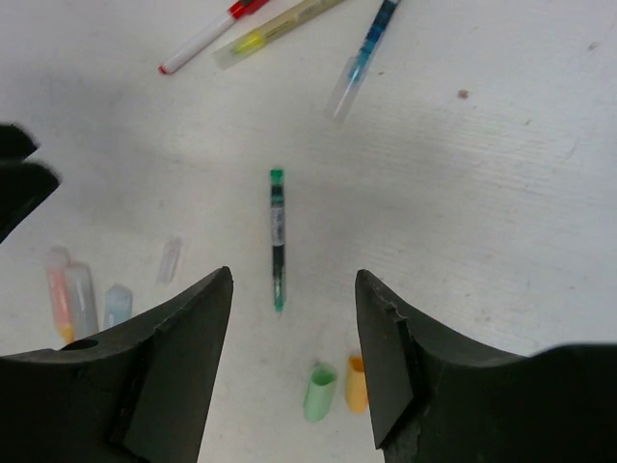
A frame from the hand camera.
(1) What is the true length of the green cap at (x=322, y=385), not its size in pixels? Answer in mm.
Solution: 48
